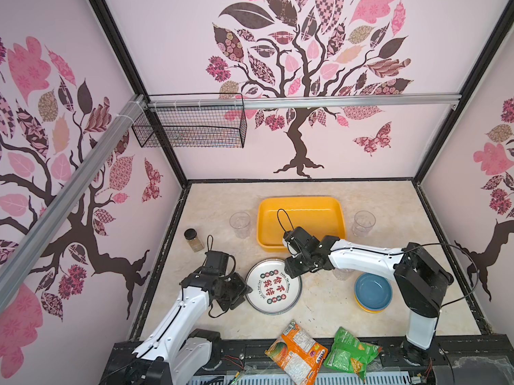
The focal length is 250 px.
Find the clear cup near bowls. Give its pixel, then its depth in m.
(342, 274), 0.889 m
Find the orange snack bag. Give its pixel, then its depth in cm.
(299, 354), 73.6 cm
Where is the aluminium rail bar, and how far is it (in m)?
(132, 111), 0.829 m
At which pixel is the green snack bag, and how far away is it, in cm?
(348, 353), 71.0 cm
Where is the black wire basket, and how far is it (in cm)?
(212, 127), 81.2 cm
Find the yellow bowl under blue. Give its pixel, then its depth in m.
(369, 311), 0.787 m
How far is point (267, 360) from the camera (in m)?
0.751
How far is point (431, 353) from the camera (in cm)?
75.2
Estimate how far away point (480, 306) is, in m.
0.899
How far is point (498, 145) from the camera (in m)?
0.798
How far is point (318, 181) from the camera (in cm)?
124.7
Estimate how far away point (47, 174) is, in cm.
57.5
